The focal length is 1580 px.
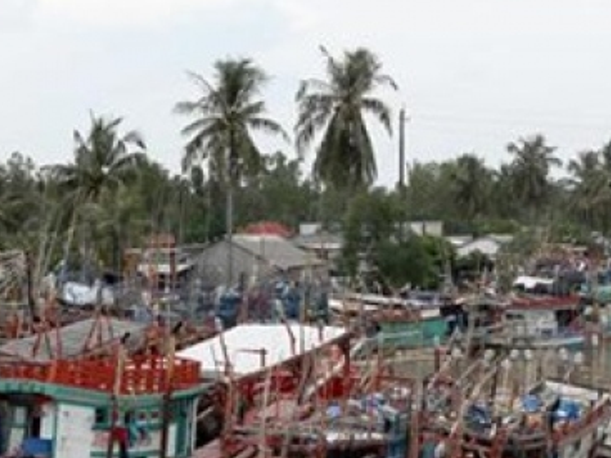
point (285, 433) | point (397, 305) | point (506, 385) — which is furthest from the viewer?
point (397, 305)

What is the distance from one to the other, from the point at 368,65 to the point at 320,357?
3081 centimetres

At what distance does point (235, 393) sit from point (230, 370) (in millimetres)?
683

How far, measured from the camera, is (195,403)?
24334 millimetres

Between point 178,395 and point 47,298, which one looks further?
point 47,298

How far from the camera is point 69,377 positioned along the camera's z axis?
73.0ft

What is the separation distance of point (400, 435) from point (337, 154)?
34550 millimetres

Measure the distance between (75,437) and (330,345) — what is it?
25.9 feet

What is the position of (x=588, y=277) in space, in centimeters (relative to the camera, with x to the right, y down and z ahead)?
(1118, 192, 6349)

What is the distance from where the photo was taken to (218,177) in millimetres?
59191

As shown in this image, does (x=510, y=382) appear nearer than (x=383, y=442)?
No

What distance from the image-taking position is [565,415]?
2702cm

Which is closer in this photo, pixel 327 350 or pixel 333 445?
pixel 333 445

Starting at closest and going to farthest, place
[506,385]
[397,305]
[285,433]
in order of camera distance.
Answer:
1. [285,433]
2. [506,385]
3. [397,305]

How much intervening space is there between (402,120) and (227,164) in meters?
17.5

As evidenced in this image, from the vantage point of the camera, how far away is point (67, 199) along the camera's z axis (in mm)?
53014

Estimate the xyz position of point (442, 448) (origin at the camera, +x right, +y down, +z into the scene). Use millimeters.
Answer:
(2047, 3304, 23927)

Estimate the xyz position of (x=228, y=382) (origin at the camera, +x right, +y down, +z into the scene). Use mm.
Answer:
(-1163, 2328, 23997)

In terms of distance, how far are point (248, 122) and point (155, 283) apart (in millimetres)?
21265

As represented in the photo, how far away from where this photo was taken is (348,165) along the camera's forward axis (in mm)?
58757

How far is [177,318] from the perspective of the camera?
32752 mm

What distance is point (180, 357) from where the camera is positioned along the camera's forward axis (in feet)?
84.9

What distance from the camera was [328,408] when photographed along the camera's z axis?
80.5ft
